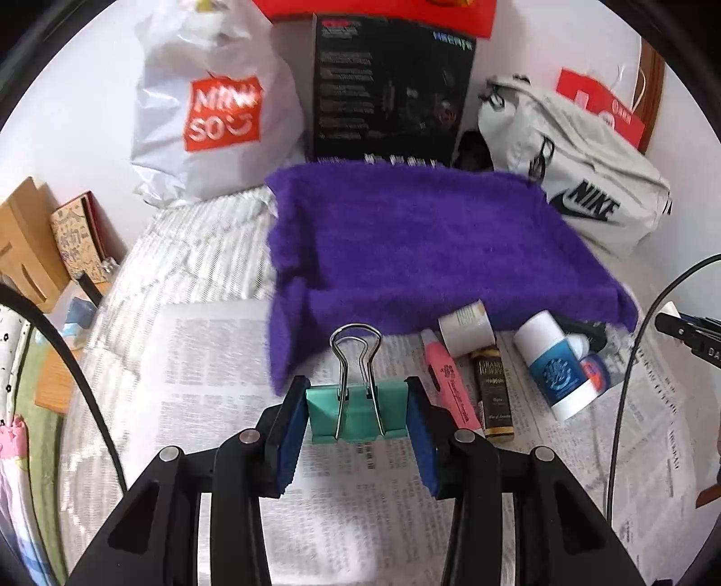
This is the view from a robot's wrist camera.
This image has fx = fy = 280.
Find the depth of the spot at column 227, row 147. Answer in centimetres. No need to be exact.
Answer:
24
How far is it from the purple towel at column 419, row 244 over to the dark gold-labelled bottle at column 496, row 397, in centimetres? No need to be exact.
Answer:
16
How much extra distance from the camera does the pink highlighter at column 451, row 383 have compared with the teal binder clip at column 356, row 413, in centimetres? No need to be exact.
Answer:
5
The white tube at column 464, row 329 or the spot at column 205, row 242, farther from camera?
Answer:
spot at column 205, row 242
